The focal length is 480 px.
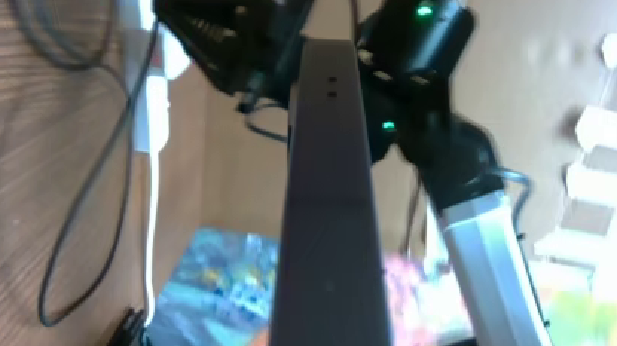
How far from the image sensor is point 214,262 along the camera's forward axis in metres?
1.10

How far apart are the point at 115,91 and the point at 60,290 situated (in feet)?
0.68

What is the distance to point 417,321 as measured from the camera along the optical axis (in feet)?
3.79

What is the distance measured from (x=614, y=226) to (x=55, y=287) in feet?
3.60

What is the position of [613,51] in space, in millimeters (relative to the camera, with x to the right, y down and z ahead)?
(560, -223, 918)

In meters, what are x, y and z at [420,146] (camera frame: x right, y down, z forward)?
(0.084, -0.020, 0.372)

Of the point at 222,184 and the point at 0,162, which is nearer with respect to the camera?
the point at 0,162

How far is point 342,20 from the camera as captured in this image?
0.90 meters

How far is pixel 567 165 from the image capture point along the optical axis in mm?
1005

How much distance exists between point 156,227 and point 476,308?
0.47 metres

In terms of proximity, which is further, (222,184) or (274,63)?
(222,184)

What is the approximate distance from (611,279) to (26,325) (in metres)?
1.19

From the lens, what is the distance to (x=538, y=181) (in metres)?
1.02

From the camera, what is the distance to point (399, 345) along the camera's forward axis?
3.880 ft

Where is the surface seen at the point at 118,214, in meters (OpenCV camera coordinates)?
(-0.220, 0.048, 0.547)

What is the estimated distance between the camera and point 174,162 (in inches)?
30.24

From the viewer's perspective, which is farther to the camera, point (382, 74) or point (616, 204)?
point (616, 204)

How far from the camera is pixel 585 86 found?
945mm

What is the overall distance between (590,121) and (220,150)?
73.5cm

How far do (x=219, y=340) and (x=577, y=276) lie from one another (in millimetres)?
859

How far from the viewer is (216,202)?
1.02 m

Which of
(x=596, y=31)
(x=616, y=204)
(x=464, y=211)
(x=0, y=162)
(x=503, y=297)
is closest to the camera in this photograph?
(x=0, y=162)

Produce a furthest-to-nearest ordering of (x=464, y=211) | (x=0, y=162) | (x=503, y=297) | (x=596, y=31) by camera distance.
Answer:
(x=596, y=31)
(x=503, y=297)
(x=464, y=211)
(x=0, y=162)
